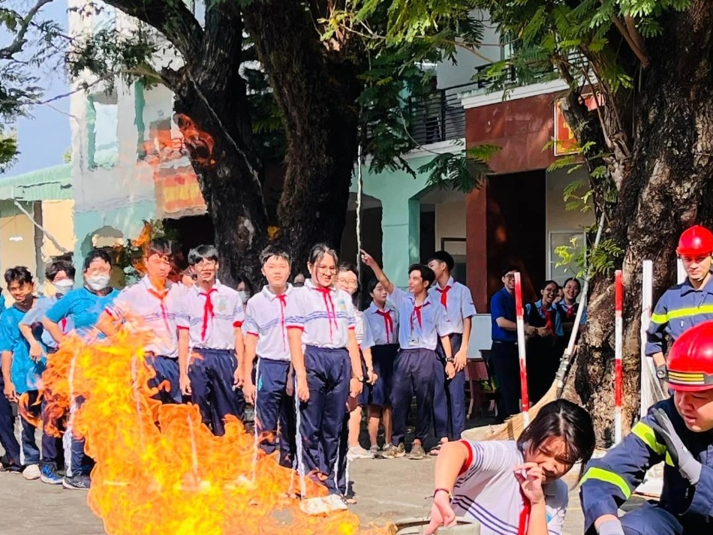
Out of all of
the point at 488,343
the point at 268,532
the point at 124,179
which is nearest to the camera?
the point at 268,532

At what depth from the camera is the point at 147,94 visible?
107 feet

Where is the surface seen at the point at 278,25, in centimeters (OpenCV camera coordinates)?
(-90, -277, 1473)

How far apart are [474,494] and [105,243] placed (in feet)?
100

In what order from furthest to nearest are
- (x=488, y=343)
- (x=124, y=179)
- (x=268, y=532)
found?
(x=124, y=179), (x=488, y=343), (x=268, y=532)

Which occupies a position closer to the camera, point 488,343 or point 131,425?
point 131,425

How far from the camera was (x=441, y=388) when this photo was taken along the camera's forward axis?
13179 millimetres

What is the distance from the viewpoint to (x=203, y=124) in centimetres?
1718

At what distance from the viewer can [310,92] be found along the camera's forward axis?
15.2m

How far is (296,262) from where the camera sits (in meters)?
15.8

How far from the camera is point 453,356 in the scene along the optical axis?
44.0ft

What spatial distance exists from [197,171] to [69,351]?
631cm

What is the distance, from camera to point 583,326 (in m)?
13.0

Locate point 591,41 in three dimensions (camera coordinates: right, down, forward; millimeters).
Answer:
(2196, -2112, 11951)

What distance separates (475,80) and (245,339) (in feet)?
42.0

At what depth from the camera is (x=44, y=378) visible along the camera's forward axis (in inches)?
474

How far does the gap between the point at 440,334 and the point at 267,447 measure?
135 inches

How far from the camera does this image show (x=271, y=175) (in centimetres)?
2647

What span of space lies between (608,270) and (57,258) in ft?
17.9

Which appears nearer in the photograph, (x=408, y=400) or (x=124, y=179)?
(x=408, y=400)

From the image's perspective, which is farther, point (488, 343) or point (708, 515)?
point (488, 343)

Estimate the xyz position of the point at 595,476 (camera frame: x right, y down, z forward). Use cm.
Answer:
(95, 82, 497)

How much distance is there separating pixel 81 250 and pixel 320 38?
21830mm
